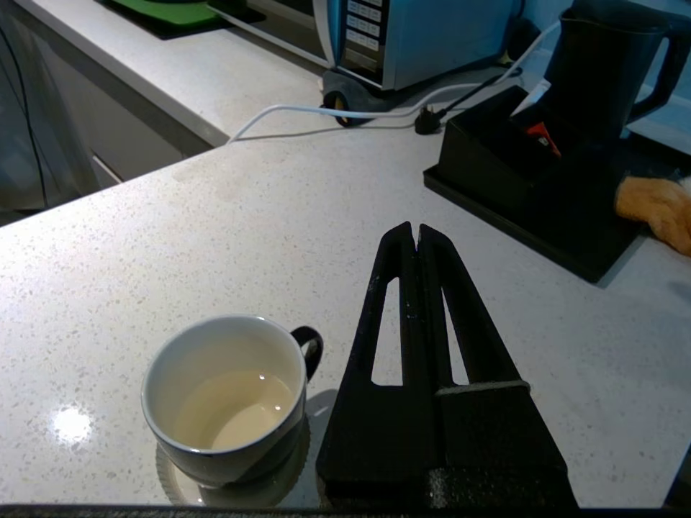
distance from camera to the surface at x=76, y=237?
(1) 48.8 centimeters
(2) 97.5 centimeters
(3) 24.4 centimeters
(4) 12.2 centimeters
1
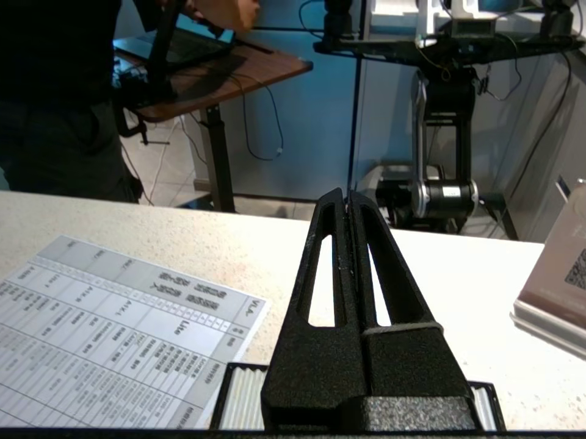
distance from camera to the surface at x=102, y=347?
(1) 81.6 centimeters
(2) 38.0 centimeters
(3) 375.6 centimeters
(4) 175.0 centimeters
2
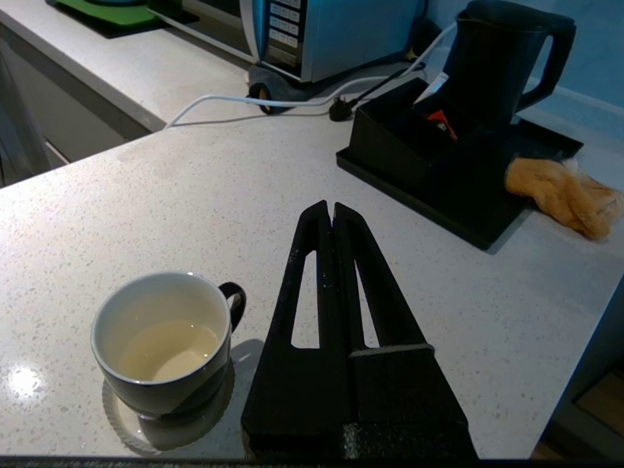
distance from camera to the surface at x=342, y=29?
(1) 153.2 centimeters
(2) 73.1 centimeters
2
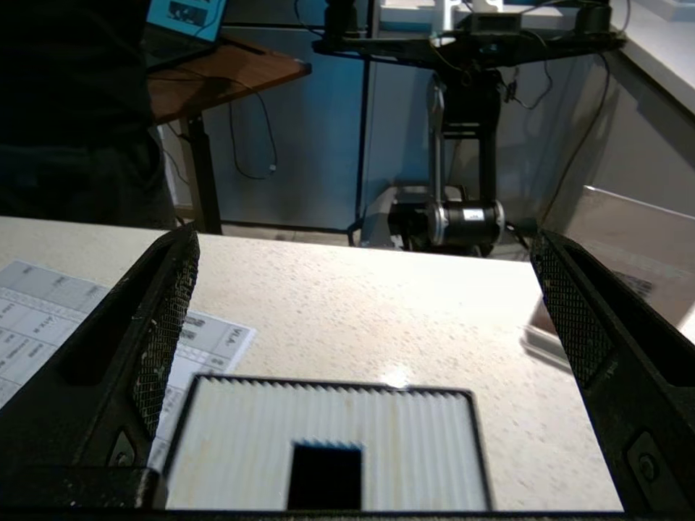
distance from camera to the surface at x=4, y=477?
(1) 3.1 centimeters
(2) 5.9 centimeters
2
